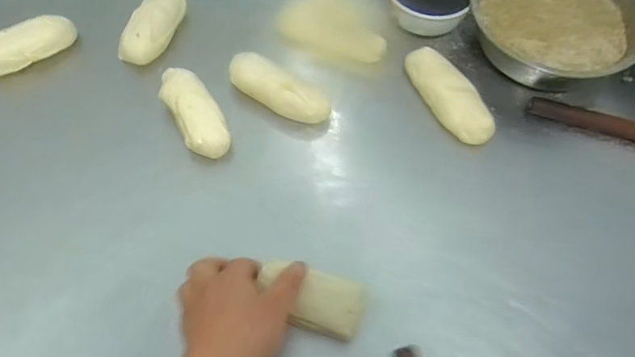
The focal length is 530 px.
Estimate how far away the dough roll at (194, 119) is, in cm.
59.1
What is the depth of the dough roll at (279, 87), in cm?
60.6
